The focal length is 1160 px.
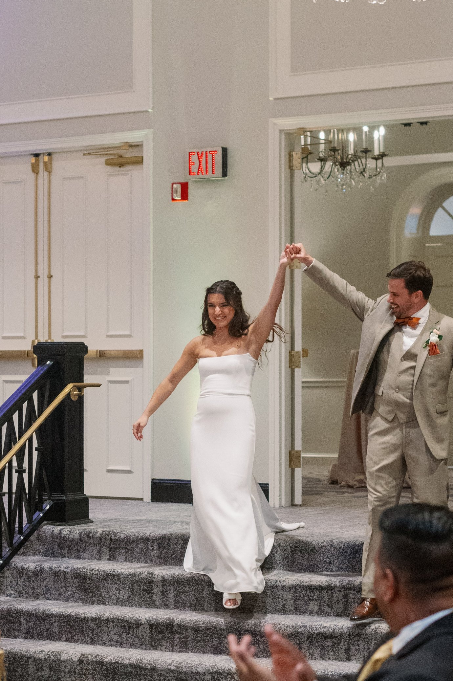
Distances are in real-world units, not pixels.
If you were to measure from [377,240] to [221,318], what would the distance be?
5.51 meters

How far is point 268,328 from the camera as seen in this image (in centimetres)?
574

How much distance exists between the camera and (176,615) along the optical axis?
5.54m

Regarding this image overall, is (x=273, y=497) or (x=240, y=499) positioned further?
(x=273, y=497)

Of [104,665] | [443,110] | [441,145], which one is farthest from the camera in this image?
[441,145]

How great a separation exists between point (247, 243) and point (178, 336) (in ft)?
2.47

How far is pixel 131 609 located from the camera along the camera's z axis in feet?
18.7

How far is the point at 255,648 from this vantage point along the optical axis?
17.9 feet

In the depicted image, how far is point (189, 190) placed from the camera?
24.6 ft

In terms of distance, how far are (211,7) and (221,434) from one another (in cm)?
312

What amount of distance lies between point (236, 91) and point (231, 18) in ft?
1.49

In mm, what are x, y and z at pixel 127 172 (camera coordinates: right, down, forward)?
(-661, -1121, 7768)

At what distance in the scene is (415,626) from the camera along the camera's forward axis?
6.53 feet

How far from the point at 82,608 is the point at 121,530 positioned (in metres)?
0.54

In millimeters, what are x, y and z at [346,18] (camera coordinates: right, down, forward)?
(714, -1922, 7055)

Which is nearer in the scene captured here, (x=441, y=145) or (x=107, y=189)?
(x=107, y=189)

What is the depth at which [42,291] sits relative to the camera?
8.02 metres

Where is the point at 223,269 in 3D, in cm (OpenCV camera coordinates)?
(-2, -45, 744)

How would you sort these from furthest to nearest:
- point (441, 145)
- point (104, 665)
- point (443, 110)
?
point (441, 145), point (443, 110), point (104, 665)

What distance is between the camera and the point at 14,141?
8059 mm

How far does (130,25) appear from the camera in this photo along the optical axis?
7650 millimetres

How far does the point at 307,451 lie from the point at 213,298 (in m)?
5.56

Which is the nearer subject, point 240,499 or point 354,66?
point 240,499
